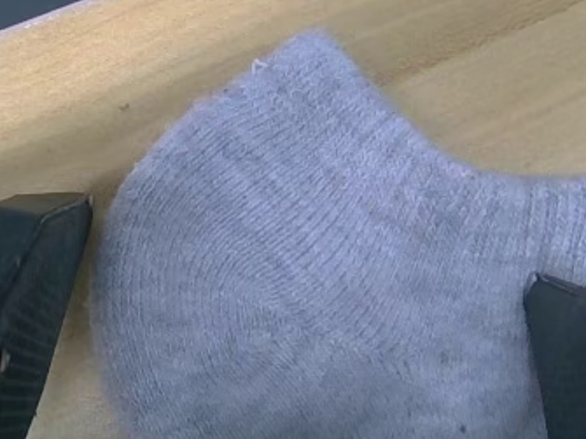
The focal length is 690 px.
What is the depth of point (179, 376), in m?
0.100
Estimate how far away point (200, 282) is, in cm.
10.1
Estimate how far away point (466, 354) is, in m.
0.104
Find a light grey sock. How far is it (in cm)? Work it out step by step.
Location: (308, 285)
Endpoints: (101, 250), (528, 357)
Size in pixels = √((528 - 101)² + (357 - 250)²) = 440 px
Actual size ≈ 6.6 cm
Distance from the camera = focal length × actual size / size in pixels = 690 × 6.6 / 440 = 10.3 cm
